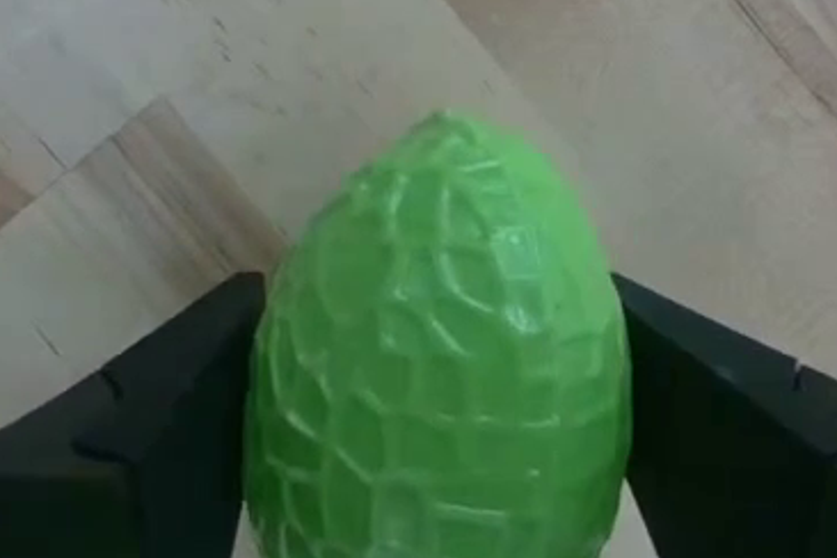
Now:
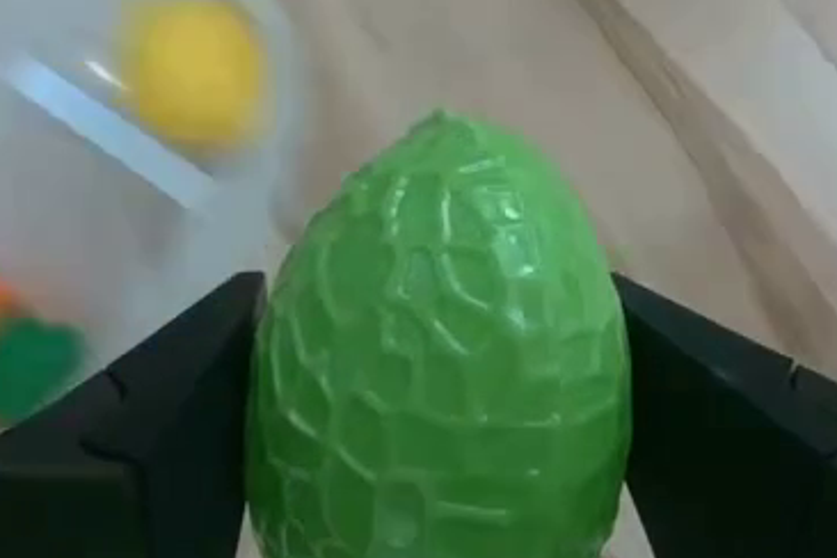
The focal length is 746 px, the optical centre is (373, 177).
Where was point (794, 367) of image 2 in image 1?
on the gripper
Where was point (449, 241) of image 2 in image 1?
moved
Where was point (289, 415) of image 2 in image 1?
on the gripper
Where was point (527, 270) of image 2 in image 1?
moved
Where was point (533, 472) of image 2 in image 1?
moved
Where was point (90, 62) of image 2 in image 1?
out of view
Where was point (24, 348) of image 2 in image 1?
out of view
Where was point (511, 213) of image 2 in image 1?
moved
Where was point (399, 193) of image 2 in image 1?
moved
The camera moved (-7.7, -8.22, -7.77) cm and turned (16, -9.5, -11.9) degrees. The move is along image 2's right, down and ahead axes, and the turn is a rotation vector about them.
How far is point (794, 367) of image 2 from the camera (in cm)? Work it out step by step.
Same point in image 1: it moves with the camera, so can't triangulate
Estimated depth ~ 7.6 cm
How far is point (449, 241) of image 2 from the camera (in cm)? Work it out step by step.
Same point in image 1: it moved, so can't triangulate
Estimated depth ~ 7.8 cm
